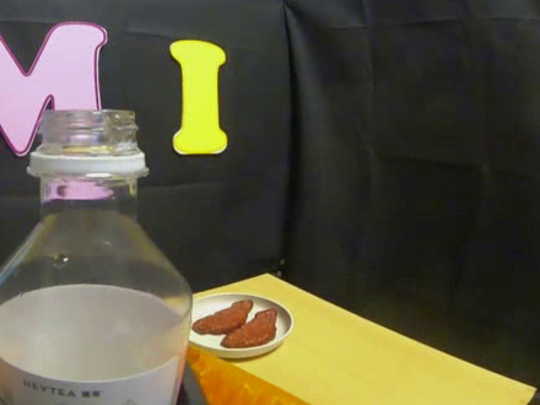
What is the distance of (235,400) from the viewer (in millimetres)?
109

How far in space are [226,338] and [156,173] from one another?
434mm

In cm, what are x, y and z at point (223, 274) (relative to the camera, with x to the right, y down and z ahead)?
(-11.3, 21.3, 103.7)

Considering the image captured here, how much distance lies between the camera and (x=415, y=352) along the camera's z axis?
57.8cm

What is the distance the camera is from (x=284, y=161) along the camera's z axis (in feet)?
3.798

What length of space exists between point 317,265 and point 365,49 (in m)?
0.709

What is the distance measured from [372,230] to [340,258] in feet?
0.457

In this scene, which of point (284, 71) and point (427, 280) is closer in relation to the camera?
point (427, 280)

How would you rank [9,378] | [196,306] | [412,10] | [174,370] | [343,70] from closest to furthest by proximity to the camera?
[9,378], [174,370], [196,306], [412,10], [343,70]

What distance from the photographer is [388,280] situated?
3.561 ft

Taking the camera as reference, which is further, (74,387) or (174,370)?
(174,370)

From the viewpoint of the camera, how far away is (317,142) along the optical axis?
1173 mm

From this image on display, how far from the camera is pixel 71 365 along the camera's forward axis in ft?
0.269

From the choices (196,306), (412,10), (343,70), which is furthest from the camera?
(343,70)

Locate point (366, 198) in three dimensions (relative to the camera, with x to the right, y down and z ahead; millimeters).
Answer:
(274, -11, 1105)

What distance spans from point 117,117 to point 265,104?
1.019 meters

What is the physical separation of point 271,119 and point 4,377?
1069 mm

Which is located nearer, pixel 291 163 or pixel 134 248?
pixel 134 248

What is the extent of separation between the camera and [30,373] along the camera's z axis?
0.080m

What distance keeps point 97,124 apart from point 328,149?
109.5 cm

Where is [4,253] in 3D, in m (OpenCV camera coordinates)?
(-0.468, 0.114, 0.603)

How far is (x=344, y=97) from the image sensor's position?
109.9cm

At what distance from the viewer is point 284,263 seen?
1248 millimetres
